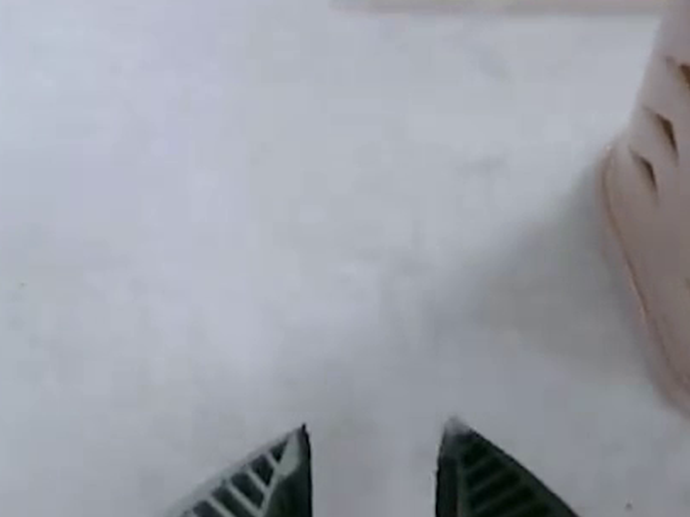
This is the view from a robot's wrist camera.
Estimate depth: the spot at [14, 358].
The depth is 7.4 inches.
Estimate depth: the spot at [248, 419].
The depth is 7.1 inches.
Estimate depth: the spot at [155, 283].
The depth is 7.5 inches.
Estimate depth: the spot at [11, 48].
The depth is 8.4 inches.
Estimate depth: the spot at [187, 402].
The depth is 7.1 inches.
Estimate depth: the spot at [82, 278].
The depth is 7.6 inches.
